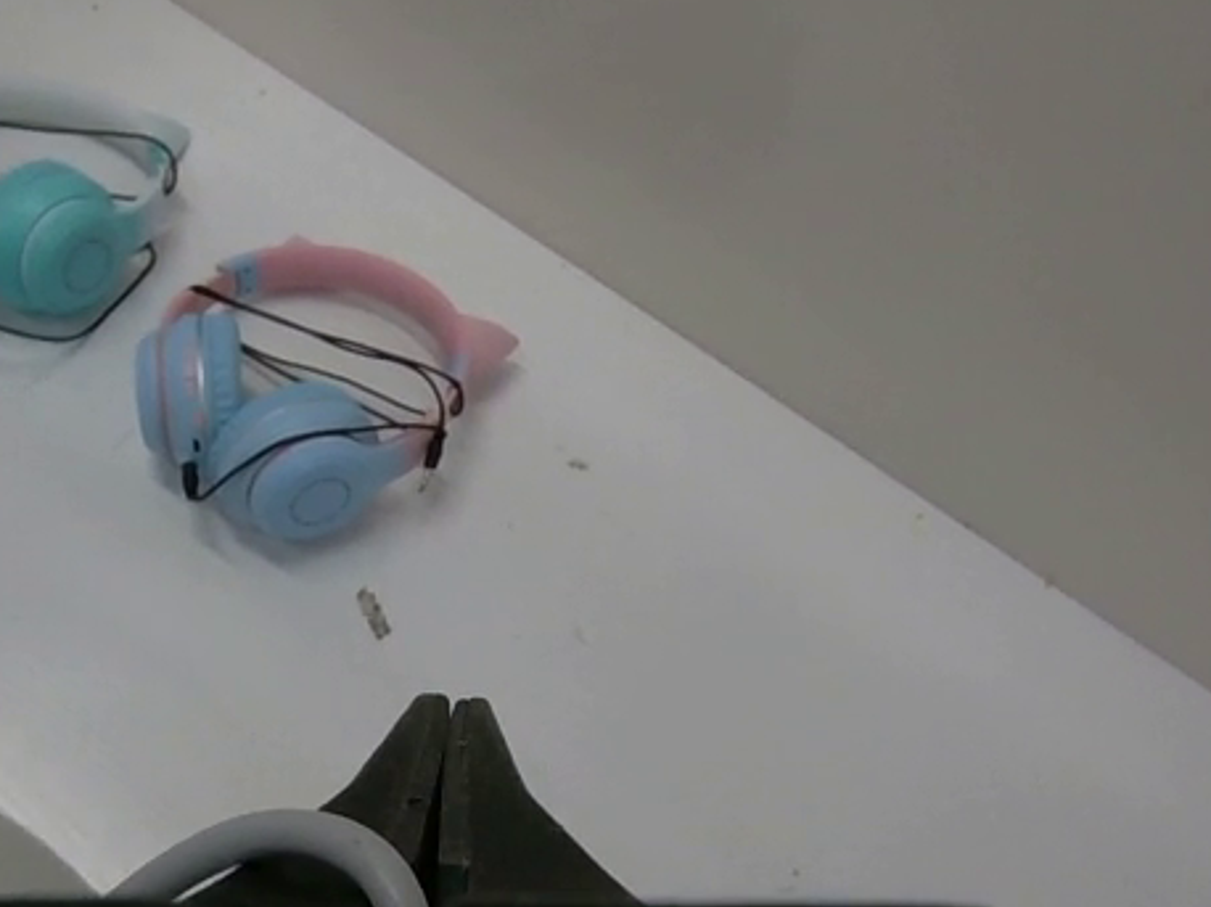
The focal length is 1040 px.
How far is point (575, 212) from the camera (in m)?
0.696
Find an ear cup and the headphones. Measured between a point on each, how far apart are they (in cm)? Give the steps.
Ear cup: at (54, 247), depth ≈ 56.1 cm
Headphones: at (294, 461), depth ≈ 51.3 cm
Offset in the image plane ≈ 18.7 cm
Depth offset = 56.1 − 51.3 = 4.8 cm
Distance = √(offset in the image plane² + depth offset²) = √(18.7² + 4.8²) = 19.3 cm
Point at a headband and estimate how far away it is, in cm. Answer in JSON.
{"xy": [154, 141], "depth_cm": 65.9}
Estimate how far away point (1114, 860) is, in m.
0.578
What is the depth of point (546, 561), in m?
0.599
